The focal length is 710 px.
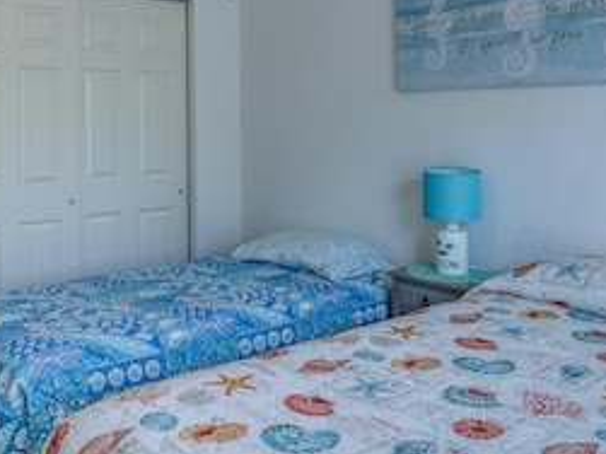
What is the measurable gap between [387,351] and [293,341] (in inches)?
35.6

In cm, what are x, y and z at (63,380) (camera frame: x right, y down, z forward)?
(-76, 47, 226)

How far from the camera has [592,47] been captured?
2715 millimetres

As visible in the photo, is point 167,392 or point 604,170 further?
point 604,170

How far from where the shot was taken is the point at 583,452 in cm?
151

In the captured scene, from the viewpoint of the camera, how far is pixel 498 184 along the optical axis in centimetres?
313

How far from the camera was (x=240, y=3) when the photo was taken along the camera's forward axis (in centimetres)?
427

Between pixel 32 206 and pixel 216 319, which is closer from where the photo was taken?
pixel 216 319

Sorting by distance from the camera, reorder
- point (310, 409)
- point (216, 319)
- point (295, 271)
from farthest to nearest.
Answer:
1. point (295, 271)
2. point (216, 319)
3. point (310, 409)

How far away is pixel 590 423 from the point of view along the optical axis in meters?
1.65

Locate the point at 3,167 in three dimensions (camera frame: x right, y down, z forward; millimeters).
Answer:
(-1530, -304, 3478)

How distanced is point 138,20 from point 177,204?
1.11 meters

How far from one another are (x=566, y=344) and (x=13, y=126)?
2.71m

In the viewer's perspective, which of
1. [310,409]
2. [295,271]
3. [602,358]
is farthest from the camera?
[295,271]

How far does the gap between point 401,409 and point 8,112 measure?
2.64 metres

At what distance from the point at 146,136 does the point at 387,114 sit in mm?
1418

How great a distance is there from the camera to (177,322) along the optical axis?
2.64 m

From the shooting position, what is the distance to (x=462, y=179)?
2.99 meters

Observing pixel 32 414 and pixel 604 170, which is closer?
pixel 32 414

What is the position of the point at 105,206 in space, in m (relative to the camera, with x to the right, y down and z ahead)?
(-1.11, -0.12, 3.90)

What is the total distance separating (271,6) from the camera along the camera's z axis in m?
4.04

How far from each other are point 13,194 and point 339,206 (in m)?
1.70

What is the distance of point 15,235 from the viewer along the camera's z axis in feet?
11.7
